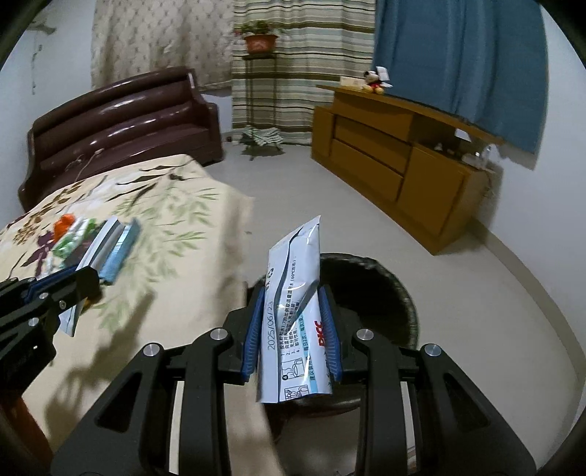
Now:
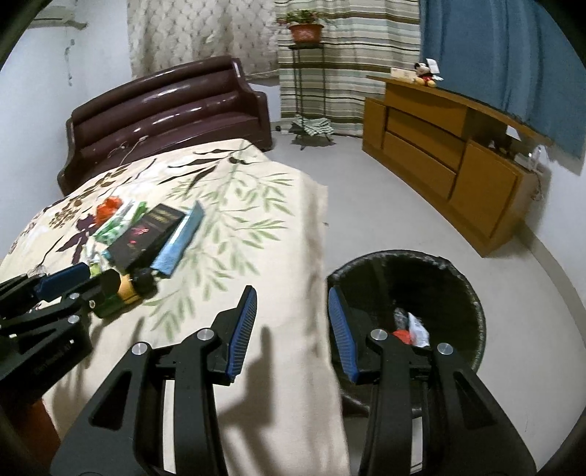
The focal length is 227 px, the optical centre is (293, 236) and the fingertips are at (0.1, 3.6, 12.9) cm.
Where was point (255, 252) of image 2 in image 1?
[178, 260]
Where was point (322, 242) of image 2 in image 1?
[242, 249]
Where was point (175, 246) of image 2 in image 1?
[117, 257]
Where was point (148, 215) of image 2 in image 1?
[96, 231]
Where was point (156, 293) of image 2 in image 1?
[102, 298]
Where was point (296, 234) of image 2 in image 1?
[214, 243]
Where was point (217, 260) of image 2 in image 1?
[148, 268]
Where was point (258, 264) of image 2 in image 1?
[179, 270]
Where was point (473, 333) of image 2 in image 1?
[404, 328]
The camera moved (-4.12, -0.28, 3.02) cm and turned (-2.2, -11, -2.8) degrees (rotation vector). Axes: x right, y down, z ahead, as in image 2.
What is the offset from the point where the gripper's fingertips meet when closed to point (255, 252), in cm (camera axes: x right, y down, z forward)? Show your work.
Same point in image 1: (178, 260)
Lens distortion: too large to triangulate
Depth ≈ 18.8 cm
Right of the camera = (x - centre x) · depth / focal length = (255 - 293) · 18.8 / 227 = -3.1 cm
Down from the camera = (y - centre y) · depth / focal length = (252 - 236) · 18.8 / 227 = 1.3 cm
Offset = (right, down, depth) - fingertips = (-3.1, 1.3, 18.8) - (0.1, 3.6, 12.9) = (-3.2, -2.3, 5.9) cm
Between the fingers? no
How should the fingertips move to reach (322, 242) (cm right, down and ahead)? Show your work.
Same point in image 1: (242, 249)
Lens distortion: small
With the camera's turn undone = (242, 249) rotated by (2.2, 11, 2.8) degrees = (286, 239)
Parallax in x = 286 - 322 = -36 px
Pixels from centre = 286 - 293 = -7 px
Depth = (focal length · move right - pixels from centre · move ahead) / parallax = (227 · (-4.12) - (-7) · 3.02) / (-36) = (-935.24 - (-21.14)) / (-36) = -914.1 / (-36) = 25.4 cm
Right of the camera = (x - centre x) · depth / focal length = (322 - 293) · 25.4 / 227 = 3.2 cm
Down from the camera = (y - centre y) · depth / focal length = (242 - 236) · 25.4 / 227 = 0.7 cm
Offset = (right, down, depth) - fingertips = (3.2, 0.7, 25.4) - (0.1, 3.6, 12.9) = (3.1, -2.9, 12.5) cm
Between the fingers? no
